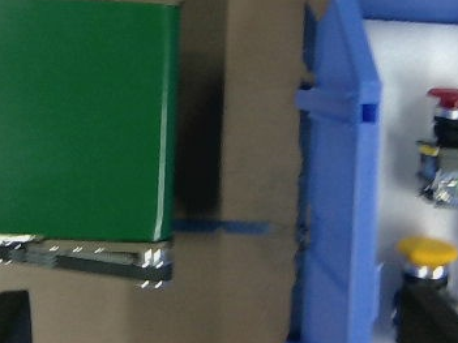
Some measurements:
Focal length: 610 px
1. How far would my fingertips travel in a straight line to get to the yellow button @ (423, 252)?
286 mm
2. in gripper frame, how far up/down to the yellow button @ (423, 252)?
down by 78 mm
